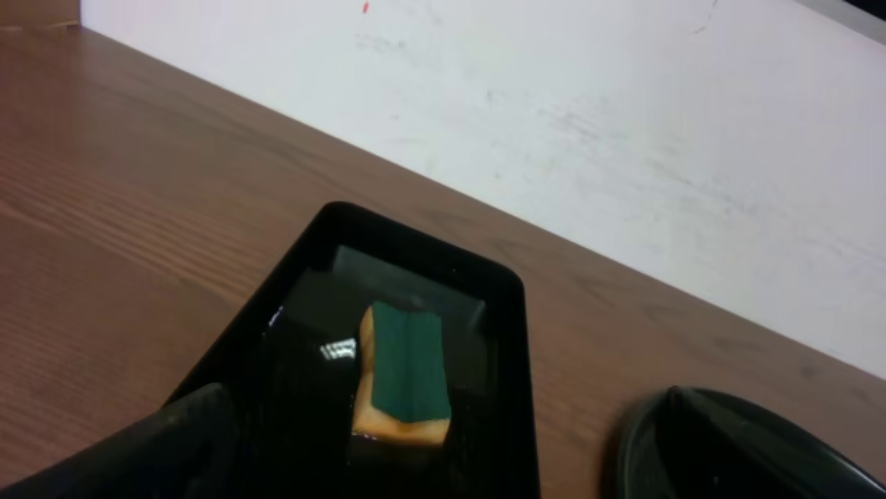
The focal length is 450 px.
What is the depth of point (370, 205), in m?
0.493
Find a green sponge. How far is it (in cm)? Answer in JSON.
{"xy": [410, 395], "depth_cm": 27.2}
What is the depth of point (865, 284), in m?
0.608
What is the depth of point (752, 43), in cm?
48.4
